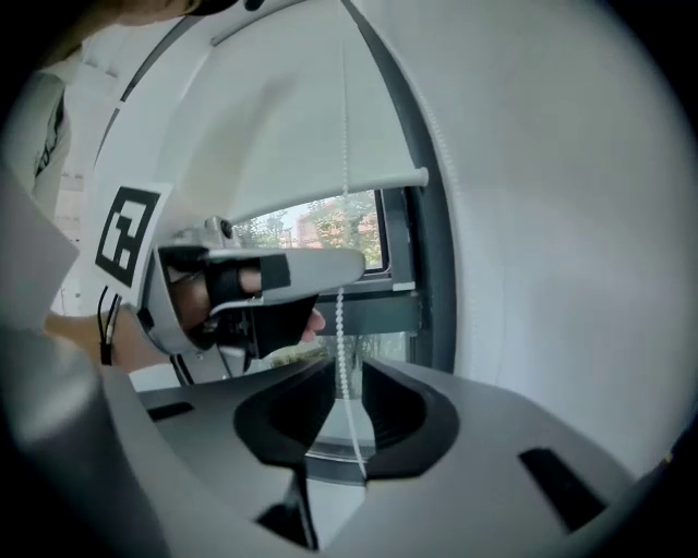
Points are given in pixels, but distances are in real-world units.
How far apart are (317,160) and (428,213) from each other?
0.555 ft

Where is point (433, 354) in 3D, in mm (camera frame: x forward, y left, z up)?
(202, -117, -110)

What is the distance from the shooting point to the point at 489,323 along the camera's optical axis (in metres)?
0.127

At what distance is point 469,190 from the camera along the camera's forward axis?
0.441ft

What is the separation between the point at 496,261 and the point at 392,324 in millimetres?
185

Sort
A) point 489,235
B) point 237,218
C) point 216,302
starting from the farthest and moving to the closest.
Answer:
point 237,218 > point 489,235 > point 216,302

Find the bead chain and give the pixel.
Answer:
(340,329)

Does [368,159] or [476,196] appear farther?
[368,159]

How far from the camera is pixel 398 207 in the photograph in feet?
0.757

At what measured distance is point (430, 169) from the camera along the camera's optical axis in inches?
7.27

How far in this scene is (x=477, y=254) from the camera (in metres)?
0.143

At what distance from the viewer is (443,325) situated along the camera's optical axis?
0.197 m

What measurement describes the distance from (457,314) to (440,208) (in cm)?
14.0

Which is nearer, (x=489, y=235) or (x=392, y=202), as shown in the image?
(x=489, y=235)

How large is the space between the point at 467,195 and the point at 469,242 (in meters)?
0.050

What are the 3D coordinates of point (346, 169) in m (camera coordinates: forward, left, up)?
(0.197, 0.004, 0.142)

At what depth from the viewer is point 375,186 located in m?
0.196

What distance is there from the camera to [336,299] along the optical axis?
272 mm
